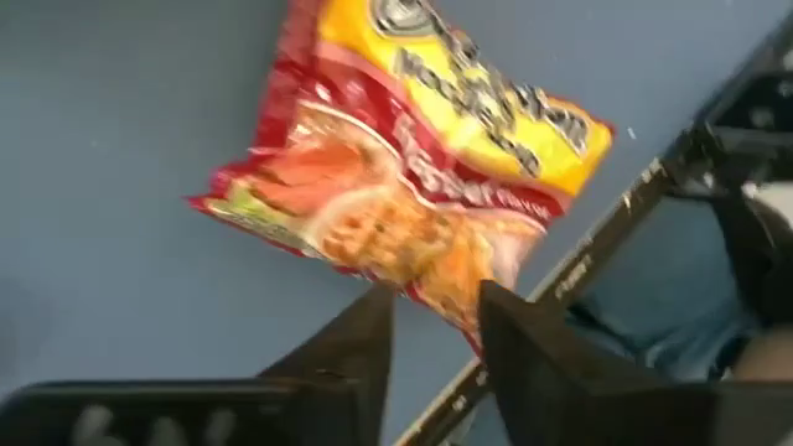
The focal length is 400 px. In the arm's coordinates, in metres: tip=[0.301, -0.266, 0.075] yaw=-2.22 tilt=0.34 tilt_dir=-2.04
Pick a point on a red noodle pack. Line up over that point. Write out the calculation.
Red noodle pack: at (409, 186)
Spot straight below the gripper: (409, 268)
Error right in the picture ~ 0.001 m
Error up in the picture ~ 0.026 m
Picture right, in the arm's axes = (cos(yaw), sin(yaw)) = (cos(-2.22), sin(-2.22)) = (-0.605, -0.797)
Picture up, in the arm's axes = (-sin(yaw), cos(yaw)) = (0.797, -0.605)
Move = error right * picture right + error up * picture up = 0.001 * (-0.605, -0.797) + 0.026 * (0.797, -0.605) = (0.020, -0.017) m
New position = tip + move = (0.301, -0.266) + (0.020, -0.017) = (0.321, -0.283) m
Distance to move = sqrt(0.020**2 + (-0.017)**2) = 0.026 m
Already lined up (within 0.02 m)? 0.026 >= 0.02, so no
